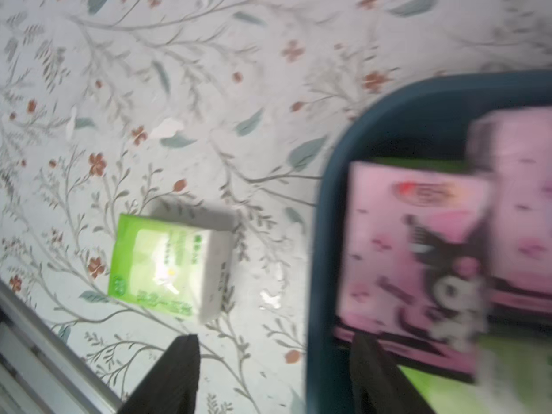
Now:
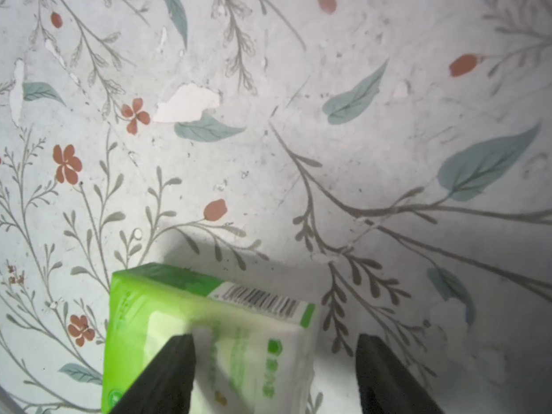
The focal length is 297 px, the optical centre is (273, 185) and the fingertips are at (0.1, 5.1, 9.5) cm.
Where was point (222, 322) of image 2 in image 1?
[173, 231]
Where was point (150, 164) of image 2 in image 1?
[145, 162]
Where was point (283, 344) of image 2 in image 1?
[202, 237]
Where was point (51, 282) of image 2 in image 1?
[79, 238]
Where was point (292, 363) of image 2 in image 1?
[207, 245]
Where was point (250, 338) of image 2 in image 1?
[186, 236]
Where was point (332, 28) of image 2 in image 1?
[240, 89]
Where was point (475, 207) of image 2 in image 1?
[304, 174]
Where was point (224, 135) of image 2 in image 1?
[186, 144]
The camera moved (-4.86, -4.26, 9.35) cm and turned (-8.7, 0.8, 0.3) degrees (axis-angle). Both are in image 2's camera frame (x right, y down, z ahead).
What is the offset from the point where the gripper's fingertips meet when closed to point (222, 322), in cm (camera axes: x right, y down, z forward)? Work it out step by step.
Same point in image 1: (173, 231)
Lens distortion: small
Corrected for the turn = (173, 231) rotated by (8.7, -0.8, -0.3) degrees = (170, 186)
Shift in y = 186 - 322 = -136 px
Pixels from centre = 186 - 185 = 1 px
Depth = (focal length * move down - pixels from centre * move ahead) / shift = (297 * (-4.26) - 1 * 9.35) / (-136) = (-1265.22 - 9.35) / (-136) = -1274.57 / (-136) = 9.4 cm
Right of the camera ~ -1.6 cm
Down from the camera ~ 4.0 cm
Offset = (right, down, depth) - fingertips = (-1.6, 4.0, 9.4) - (0.1, 5.1, 9.5) = (-1.7, -1.1, -0.1) cm
If I closed now, would that point be between the fingertips? yes
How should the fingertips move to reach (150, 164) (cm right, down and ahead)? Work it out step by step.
Same point in image 1: (145, 162)
Lens distortion: small
Corrected for the turn = (145, 162) rotated by (8.7, -0.8, -0.3) degrees = (137, 116)
Shift in y = 116 - 164 = -48 px
Pixels from centre = 116 - 185 = -69 px
Depth = (focal length * move down - pixels from centre * move ahead) / shift = (297 * (-4.26) - (-69) * 9.35) / (-48) = (-1265.22 - (-645.15)) / (-48) = -620.07 / (-48) = 12.9 cm
Right of the camera = (x - centre x) * depth / focal length = (150 - 273) * 12.9 / 297 = -5.3 cm
Down from the camera = (y - centre y) * depth / focal length = (164 - 185) * 12.9 / 297 = -0.9 cm
Offset = (right, down, depth) - fingertips = (-5.3, -0.9, 12.9) - (0.1, 5.1, 9.5) = (-5.4, -6.0, 3.4) cm
If I closed now, would that point be between the fingertips? no
